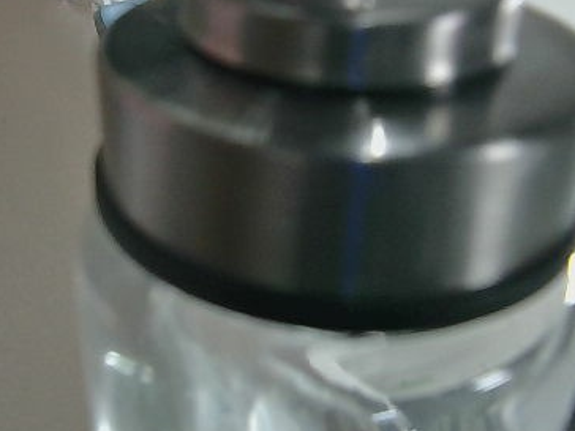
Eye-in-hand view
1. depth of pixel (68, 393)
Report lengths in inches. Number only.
14.3
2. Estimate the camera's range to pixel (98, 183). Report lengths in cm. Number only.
36.6
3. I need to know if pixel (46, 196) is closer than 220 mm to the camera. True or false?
false
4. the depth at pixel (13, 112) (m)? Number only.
0.416
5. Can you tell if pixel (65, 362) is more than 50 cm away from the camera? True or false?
false
